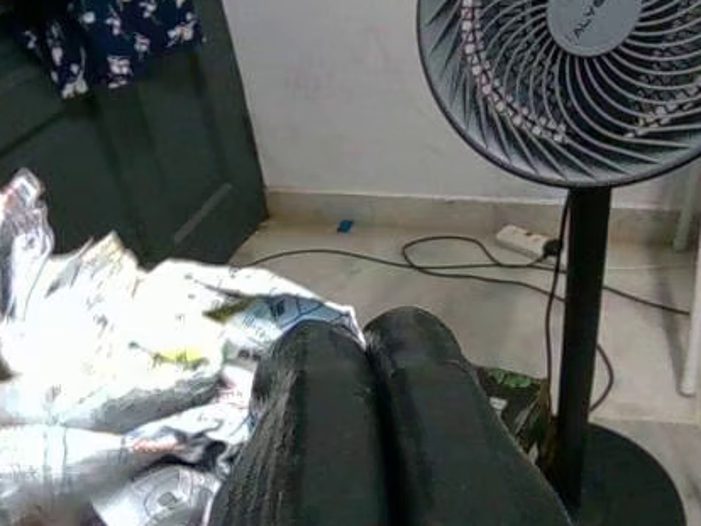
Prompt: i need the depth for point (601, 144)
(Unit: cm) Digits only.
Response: 52.6

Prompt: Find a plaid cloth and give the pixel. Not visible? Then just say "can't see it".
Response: can't see it

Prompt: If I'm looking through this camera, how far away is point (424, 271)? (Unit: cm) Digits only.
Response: 137.3

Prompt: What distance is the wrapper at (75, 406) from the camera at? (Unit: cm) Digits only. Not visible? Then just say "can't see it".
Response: 9.9

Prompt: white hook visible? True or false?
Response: False.

